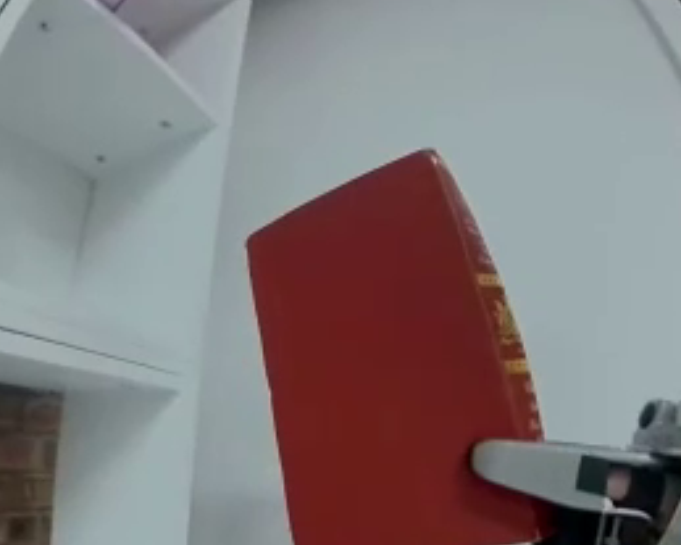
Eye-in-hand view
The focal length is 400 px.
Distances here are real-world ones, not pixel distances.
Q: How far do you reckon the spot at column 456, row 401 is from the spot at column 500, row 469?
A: 5.1 centimeters
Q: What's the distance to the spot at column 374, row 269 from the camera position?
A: 29.6 centimeters
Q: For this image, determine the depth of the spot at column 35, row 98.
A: 40.2 centimeters
